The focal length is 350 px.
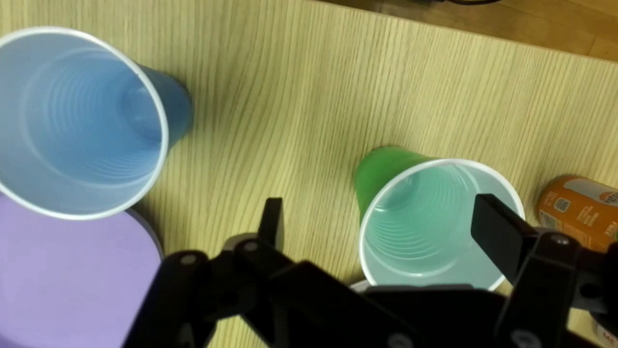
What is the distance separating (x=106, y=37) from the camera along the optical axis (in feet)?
0.881

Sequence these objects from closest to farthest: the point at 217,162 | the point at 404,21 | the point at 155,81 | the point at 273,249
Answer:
the point at 273,249 → the point at 155,81 → the point at 404,21 → the point at 217,162

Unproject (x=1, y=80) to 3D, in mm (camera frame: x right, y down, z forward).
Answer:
(-155, -46, 177)

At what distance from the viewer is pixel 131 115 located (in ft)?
0.917

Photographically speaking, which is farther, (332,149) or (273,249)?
(332,149)

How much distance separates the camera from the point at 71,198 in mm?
179

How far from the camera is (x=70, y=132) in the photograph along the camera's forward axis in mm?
222

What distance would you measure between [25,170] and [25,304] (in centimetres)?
21.6

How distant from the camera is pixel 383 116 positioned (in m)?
0.291

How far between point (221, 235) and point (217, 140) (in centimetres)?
8.6

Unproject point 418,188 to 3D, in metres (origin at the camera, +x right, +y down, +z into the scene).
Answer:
(0.089, 0.012, 0.295)

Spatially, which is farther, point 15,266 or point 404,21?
point 15,266

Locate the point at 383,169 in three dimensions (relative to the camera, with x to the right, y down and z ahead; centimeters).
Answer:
(4.5, -0.3, 22.3)

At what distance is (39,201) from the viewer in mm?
170

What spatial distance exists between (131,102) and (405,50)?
0.719ft

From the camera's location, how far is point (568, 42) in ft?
3.520

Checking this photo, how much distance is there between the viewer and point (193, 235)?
31.4 centimetres

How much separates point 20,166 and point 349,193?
22.3cm

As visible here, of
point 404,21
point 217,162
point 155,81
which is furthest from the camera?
point 217,162

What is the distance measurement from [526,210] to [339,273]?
0.178 metres

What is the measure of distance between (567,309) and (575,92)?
28.1 cm

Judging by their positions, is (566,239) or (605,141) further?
(605,141)

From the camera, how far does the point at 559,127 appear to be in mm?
300
